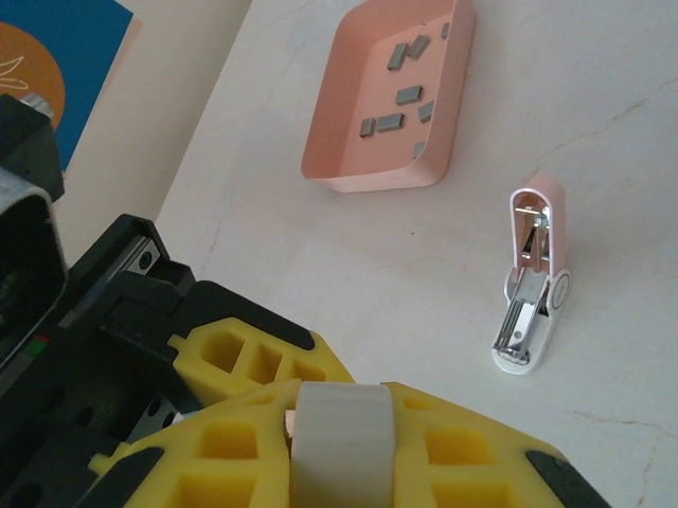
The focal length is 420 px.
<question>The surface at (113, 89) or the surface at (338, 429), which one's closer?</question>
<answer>The surface at (338, 429) and the surface at (113, 89) differ in depth, and the closer of them is the surface at (338, 429).</answer>
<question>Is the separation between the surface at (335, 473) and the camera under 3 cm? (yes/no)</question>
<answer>No</answer>
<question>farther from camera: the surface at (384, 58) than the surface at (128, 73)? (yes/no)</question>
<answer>No</answer>
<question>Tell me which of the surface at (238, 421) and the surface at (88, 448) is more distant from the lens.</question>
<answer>Ranking the surface at (238, 421) and the surface at (88, 448) by depth, the farther comes out as the surface at (88, 448).</answer>
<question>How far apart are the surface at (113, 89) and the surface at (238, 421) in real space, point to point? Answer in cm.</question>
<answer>The Euclidean distance from the surface at (113, 89) to the surface at (238, 421) measures 71.5 cm.</answer>
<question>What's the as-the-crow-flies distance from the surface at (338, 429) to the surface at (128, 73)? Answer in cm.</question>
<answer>The surface at (338, 429) and the surface at (128, 73) sit about 73.9 cm from each other.</answer>
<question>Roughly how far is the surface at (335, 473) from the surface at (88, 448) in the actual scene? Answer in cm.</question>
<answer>Measured point to point, the surface at (335, 473) and the surface at (88, 448) are 7.1 cm apart.</answer>
